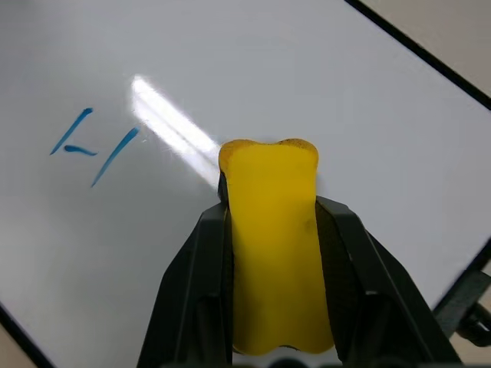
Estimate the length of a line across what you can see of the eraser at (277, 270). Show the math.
Physical span: about 6.0 cm
Endpoints: (268, 143), (283, 345)
Span in the image = sqrt((283 - 268)^2 + (345 - 143)^2) = 203 px
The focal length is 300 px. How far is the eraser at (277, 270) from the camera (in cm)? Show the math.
Depth = focal length * physical span / span in the image = 300 * 6.0 / 203 = 8.9 cm
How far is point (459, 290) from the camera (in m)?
0.109
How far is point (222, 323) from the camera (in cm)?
6.3
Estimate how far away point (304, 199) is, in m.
0.095
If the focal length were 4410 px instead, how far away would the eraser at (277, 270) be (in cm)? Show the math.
Depth = focal length * physical span / span in the image = 4410 * 6.0 / 203 = 130.3 cm
